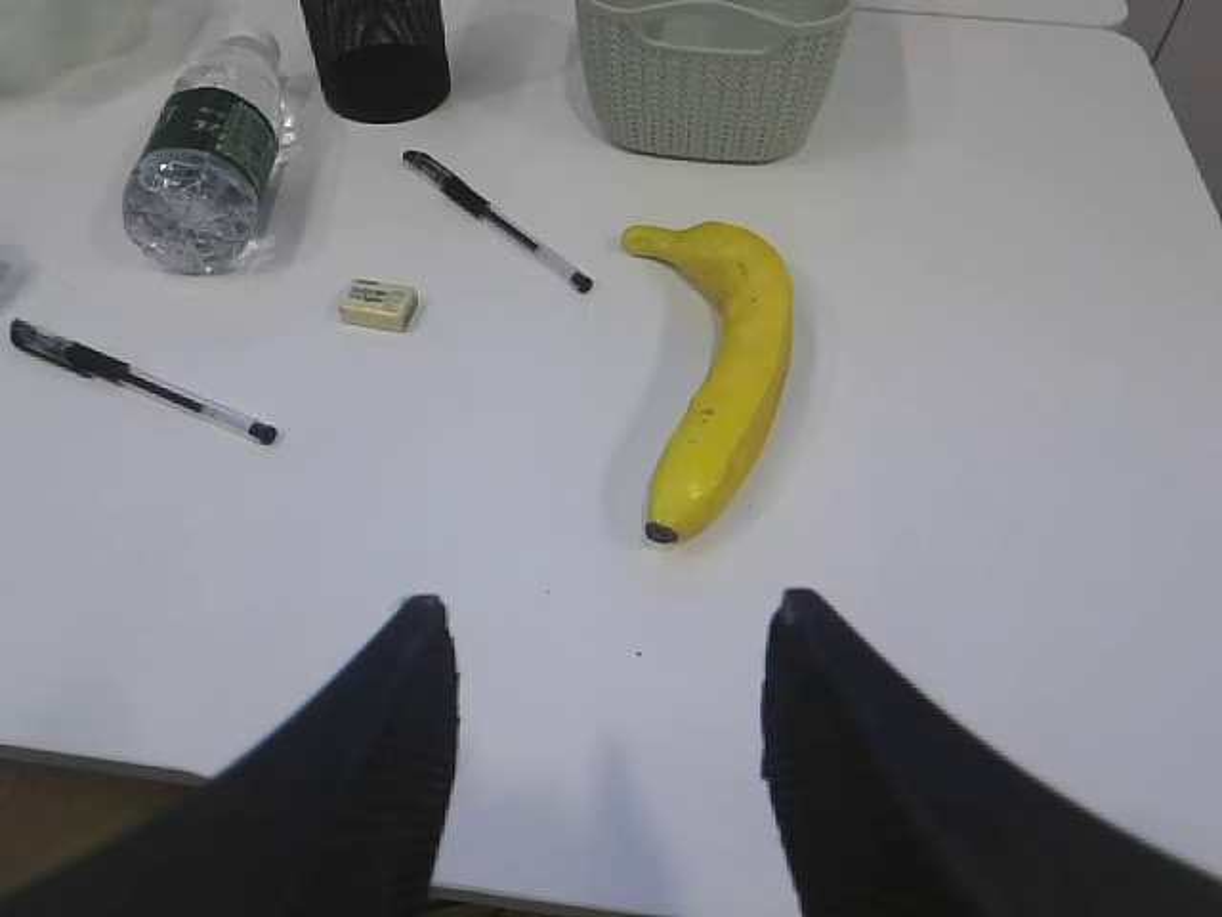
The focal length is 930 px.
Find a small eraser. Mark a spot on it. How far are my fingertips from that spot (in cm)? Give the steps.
Where the fingertips would meet: at (605, 618), depth ≈ 12.1 cm
Small eraser: at (384, 306), depth ≈ 45.6 cm
Forward = object depth − fingertip depth = 45.6 − 12.1 = 33.5 cm
Right of the fingertips ≈ -11.1 cm
Down from the fingertips ≈ -8.2 cm
Total distance = √(forward² + right² + down²) = √(33.5² + (-11.1)² + (-8.2)²) = 36.2 cm
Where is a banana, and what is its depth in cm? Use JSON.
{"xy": [736, 268], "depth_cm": 44.2}
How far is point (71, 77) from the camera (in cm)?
59.8
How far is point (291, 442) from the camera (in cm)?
41.7
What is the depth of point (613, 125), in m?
0.542
